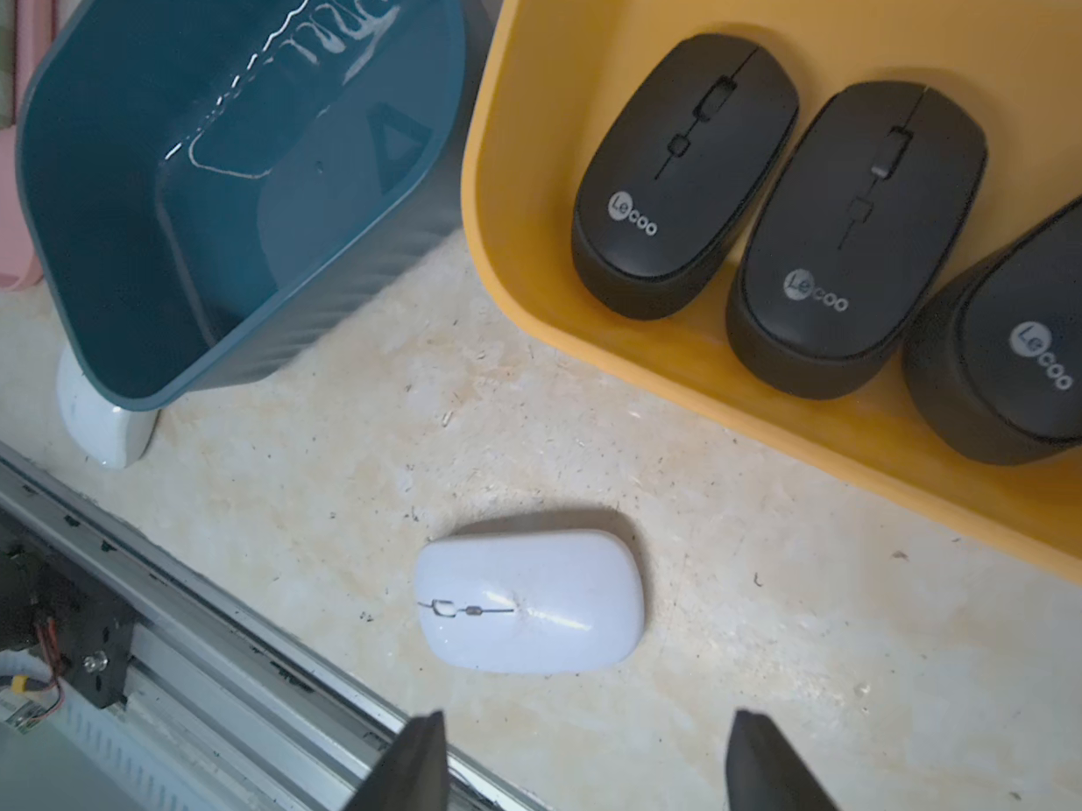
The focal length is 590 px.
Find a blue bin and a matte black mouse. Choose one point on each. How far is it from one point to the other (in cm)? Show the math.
Blue bin: at (244, 122), depth ≈ 31.0 cm
Matte black mouse: at (682, 161), depth ≈ 20.0 cm
Gap in the image plane ≈ 22.1 cm
Depth gap = 31.0 - 20.0 = 11.0 cm
Distance = √(gap in the image plane² + depth gap²) = √(22.1² + 11.0²) = 24.7 cm
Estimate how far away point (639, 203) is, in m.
0.204
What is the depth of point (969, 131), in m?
0.178
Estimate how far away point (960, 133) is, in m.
0.178
